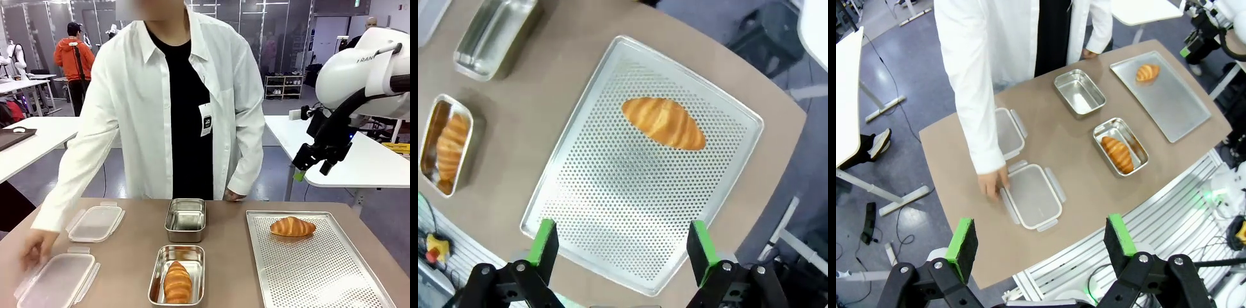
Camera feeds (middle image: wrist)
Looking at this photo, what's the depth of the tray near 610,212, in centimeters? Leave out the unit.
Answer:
40.7
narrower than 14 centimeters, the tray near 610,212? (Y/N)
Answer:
N
